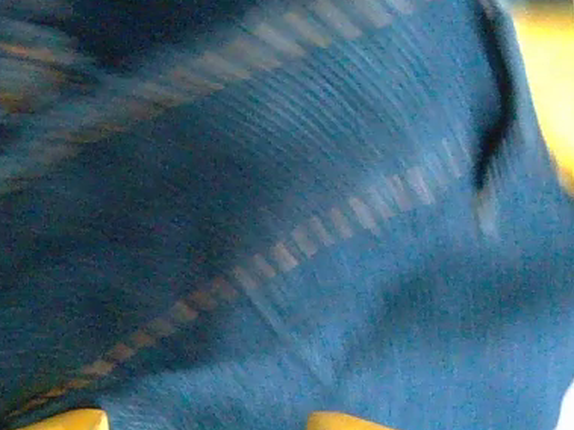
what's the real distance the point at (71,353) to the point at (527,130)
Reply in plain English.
Straight-line distance, the point at (71,353) to the point at (527,130): 0.135 m.

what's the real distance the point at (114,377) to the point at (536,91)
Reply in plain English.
Straight-line distance, the point at (114,377) to the point at (536,91): 0.135 m.

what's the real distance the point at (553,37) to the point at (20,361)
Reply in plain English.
Straight-line distance, the point at (553,37) to the point at (20,361): 0.154 m.

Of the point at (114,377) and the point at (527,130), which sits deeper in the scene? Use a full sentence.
Between the point at (114,377) and the point at (527,130), the one lying at greater depth is the point at (527,130).

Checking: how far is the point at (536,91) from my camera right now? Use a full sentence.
In camera coordinates, the point at (536,91) has a depth of 0.169 m.

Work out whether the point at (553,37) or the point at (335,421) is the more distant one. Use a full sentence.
Of the point at (553,37) and the point at (335,421), the more distant from the viewpoint is the point at (553,37).

